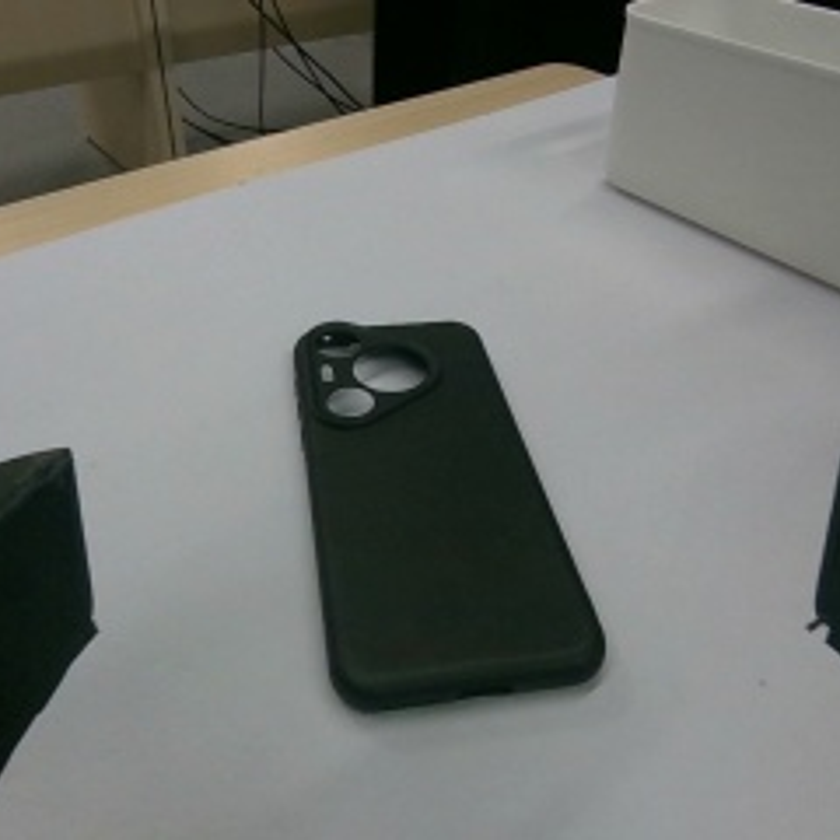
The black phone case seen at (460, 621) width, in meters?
0.075 m

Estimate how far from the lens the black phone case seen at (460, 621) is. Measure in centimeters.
21.5 cm

